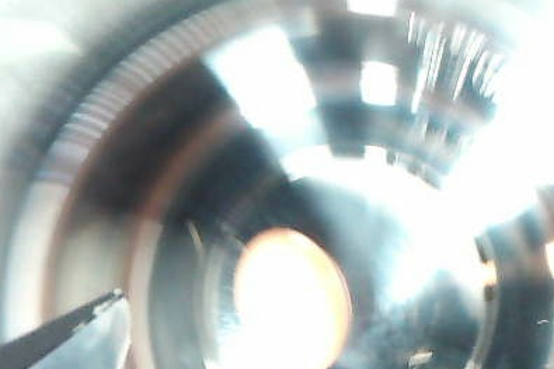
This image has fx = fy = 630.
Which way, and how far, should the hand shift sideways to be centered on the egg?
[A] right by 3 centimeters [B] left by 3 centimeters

[B]

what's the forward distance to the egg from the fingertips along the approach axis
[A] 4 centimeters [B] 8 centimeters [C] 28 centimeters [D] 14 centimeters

[D]

